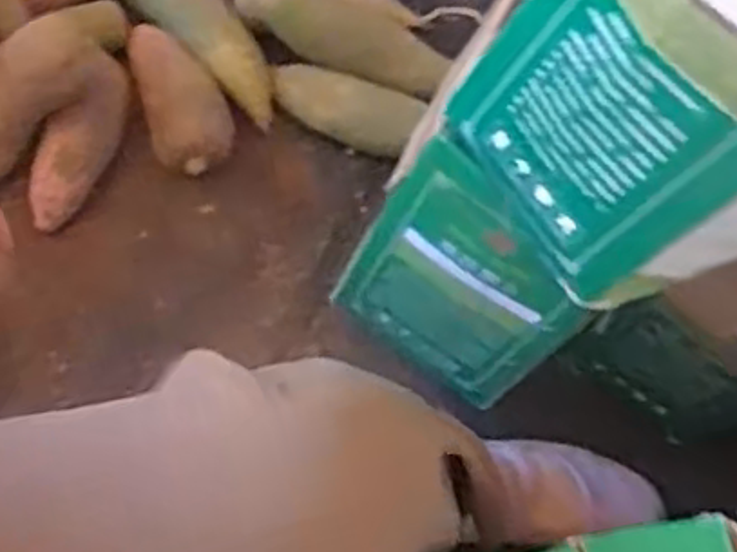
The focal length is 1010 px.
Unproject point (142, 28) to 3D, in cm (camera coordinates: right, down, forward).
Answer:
(-21.0, -23.2, 91.7)

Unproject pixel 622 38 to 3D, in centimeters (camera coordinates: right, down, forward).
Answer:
(10.4, -10.1, 46.0)

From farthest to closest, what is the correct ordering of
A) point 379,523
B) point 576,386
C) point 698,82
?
point 576,386
point 698,82
point 379,523

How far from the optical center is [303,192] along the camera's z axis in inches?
36.99

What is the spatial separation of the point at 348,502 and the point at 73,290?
542mm

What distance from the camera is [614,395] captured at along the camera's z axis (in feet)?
2.83

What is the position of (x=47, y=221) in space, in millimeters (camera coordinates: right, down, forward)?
(-277, -47, 845)

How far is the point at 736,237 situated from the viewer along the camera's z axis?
20.06 inches

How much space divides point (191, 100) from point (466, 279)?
328mm

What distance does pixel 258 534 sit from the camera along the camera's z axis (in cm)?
38.9

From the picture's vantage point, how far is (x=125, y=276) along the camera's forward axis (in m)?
0.87

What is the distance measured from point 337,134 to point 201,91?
0.13 metres

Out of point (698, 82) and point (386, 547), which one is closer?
point (386, 547)

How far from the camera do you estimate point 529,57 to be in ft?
1.66

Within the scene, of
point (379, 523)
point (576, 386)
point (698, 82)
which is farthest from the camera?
point (576, 386)

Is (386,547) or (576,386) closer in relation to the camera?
(386,547)

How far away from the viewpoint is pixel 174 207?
2.955 feet

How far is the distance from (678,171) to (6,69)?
53.6 cm

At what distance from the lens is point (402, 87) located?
929mm

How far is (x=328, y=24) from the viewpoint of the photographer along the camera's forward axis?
927mm

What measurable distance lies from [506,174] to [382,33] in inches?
16.35

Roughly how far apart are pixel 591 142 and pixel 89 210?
0.52 meters
